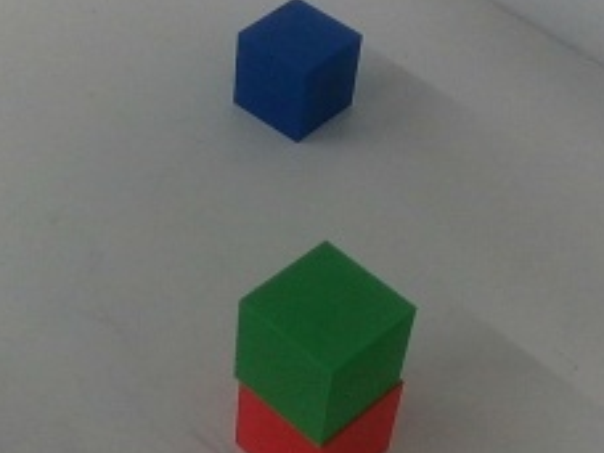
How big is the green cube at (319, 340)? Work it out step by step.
True size ~ 6.9 cm
Opposite edges: (268, 401), (373, 278)
Size in pixels = sqrt((373 - 268)**2 + (401 - 278)**2) = 162 px
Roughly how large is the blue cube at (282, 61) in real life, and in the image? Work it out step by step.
True size ~ 7.6 cm
Opposite edges: (238, 35), (350, 101)
Size in pixels = sqrt((350 - 238)**2 + (101 - 35)**2) = 130 px
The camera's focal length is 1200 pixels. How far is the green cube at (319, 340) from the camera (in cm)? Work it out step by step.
Depth = focal length * true size / size in pixels = 1200 * 6.9 / 162 = 51.1 cm
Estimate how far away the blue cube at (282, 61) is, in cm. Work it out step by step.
Depth = focal length * true size / size in pixels = 1200 * 7.6 / 130 = 70.2 cm
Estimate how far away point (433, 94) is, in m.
0.712
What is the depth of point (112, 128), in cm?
67.6
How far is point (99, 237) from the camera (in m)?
0.625
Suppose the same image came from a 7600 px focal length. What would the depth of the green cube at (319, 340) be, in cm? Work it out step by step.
Depth = focal length * true size / size in pixels = 7600 * 6.9 / 162 = 323.7 cm
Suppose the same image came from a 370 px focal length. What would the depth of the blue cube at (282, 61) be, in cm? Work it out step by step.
Depth = focal length * true size / size in pixels = 370 * 7.6 / 130 = 21.6 cm
